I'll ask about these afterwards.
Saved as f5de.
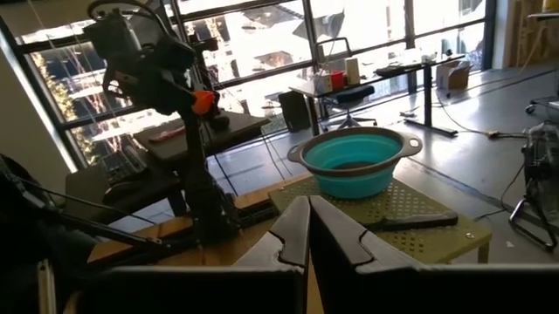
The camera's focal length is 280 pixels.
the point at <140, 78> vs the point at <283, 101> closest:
The point at <140, 78>
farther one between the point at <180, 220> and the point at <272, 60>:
The point at <272, 60>
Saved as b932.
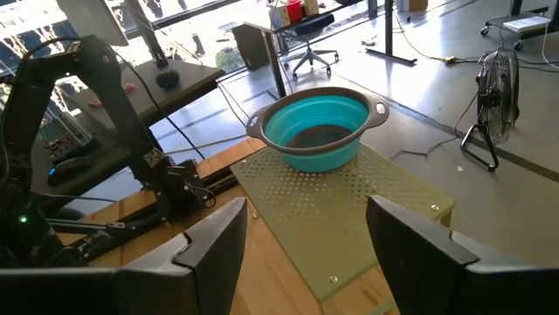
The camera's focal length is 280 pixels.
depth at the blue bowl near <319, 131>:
0.6 m
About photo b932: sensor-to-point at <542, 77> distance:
2.3 m
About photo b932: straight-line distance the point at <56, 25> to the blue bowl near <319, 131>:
3.5 m
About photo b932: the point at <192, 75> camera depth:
1.1 m
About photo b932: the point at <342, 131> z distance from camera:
0.5 m
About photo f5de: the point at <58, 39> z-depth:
3.0 m
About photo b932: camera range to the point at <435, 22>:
3.7 m
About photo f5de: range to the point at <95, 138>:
3.4 m
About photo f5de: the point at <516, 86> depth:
3.9 m
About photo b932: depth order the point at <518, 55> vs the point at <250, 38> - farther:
The point at <250, 38>
